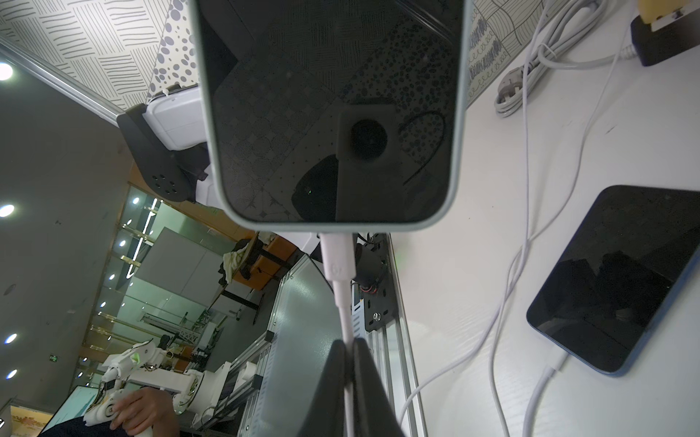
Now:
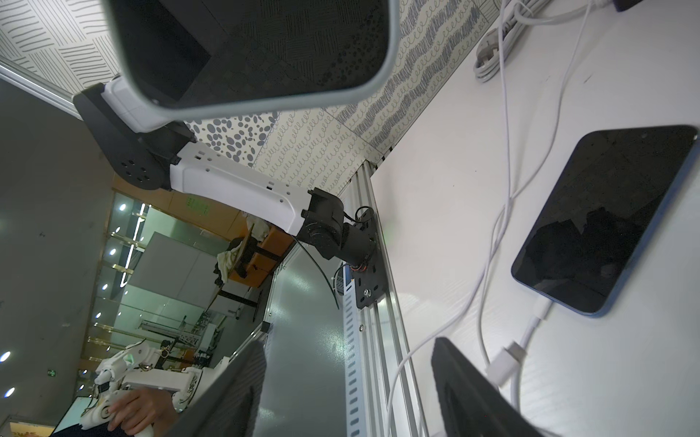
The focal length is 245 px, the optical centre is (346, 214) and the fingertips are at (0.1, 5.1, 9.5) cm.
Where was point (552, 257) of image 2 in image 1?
[565, 297]
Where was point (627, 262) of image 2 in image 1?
[648, 325]
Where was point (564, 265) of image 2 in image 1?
[577, 305]
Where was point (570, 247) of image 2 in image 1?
[584, 288]
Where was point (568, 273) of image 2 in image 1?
[580, 314]
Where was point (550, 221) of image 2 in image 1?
[565, 259]
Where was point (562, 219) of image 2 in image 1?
[577, 258]
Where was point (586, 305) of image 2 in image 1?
[603, 362]
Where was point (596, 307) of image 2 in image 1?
[614, 366]
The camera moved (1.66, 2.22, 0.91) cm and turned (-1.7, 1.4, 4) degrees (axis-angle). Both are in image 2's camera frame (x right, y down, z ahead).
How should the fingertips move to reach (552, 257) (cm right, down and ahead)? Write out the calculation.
Same point in image 1: (565, 297)
Lens distortion: small, but non-square pixels can throw off triangulation
Depth by eye ≈ 21.7 cm
Right of the camera ≈ 18.2 cm
Down from the camera ≈ 3.6 cm
Offset = (right, down, depth) - fingertips = (18.2, 3.6, 21.7) - (0.1, 5.1, 9.5) = (18.1, -1.5, 12.2) cm
Would the fingertips close on that exact spot? no
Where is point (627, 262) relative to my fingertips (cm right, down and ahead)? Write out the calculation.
Same point in image 1: (648, 325)
Lens distortion: small, but non-square pixels can throw off triangulation
Depth by eye ≈ 17.6 cm
Right of the camera = (x - centre x) · depth / focal length = (627 - 346) · 17.6 / 245 = 20.2 cm
Down from the camera = (y - centre y) · depth / focal length = (262 - 214) · 17.6 / 245 = 3.4 cm
Offset = (right, down, depth) - fingertips = (20.2, 3.4, 17.6) - (0.1, 5.1, 9.5) = (20.1, -1.7, 8.1) cm
Would the fingertips close on that exact spot? no
